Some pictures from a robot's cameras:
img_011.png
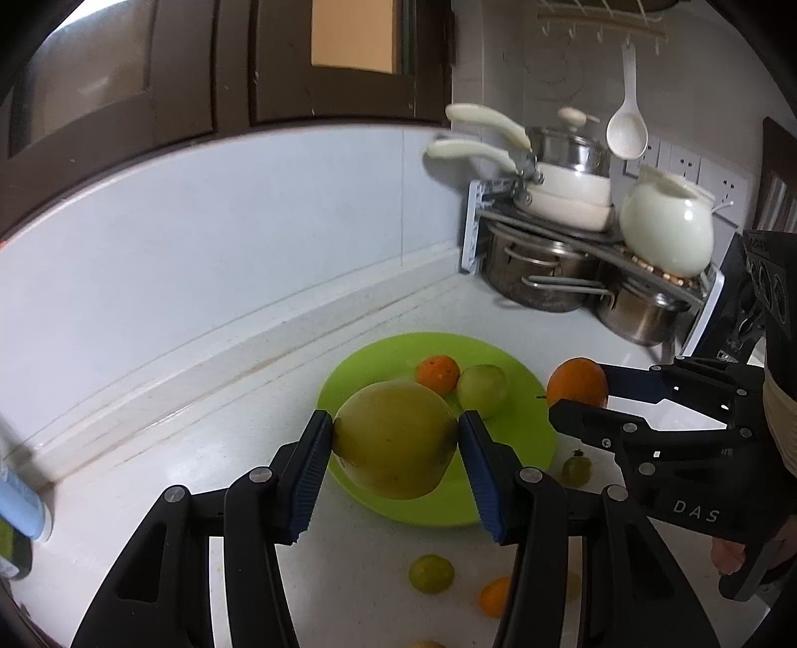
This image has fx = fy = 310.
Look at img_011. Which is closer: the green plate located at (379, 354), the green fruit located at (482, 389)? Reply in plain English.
The closer one is the green fruit.

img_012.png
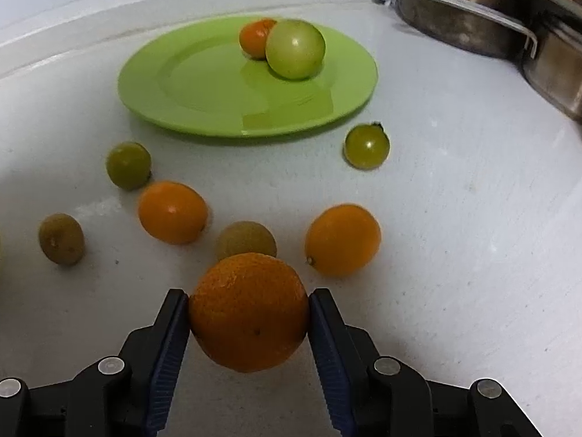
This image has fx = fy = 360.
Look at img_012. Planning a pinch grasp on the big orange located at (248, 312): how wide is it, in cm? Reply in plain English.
3.7 centimetres or so.

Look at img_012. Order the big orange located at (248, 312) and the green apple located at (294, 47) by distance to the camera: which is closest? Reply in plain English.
Should be the big orange.

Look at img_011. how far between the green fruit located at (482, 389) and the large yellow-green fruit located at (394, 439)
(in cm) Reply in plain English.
About 17.3 centimetres apart.

